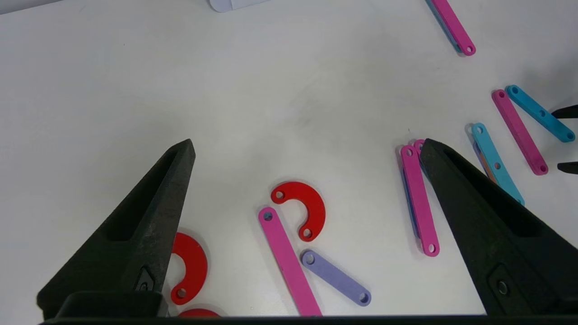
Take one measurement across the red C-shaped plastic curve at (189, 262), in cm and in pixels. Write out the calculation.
True size ≈ 6.0 cm
Edges: (188, 301), (190, 237)
Apparent size = √((190 - 188)² + (301 - 237)²) = 64 px
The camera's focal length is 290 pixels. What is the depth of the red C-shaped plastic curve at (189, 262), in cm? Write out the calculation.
Distance = focal length · true size / apparent size = 290 · 6.0 / 64 = 27.2 cm
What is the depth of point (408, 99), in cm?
37.6
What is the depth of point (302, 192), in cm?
32.1
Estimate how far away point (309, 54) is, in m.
0.37
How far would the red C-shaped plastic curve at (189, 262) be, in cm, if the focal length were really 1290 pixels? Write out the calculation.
Distance = focal length · true size / apparent size = 1290 · 6.0 / 64 = 120.9 cm
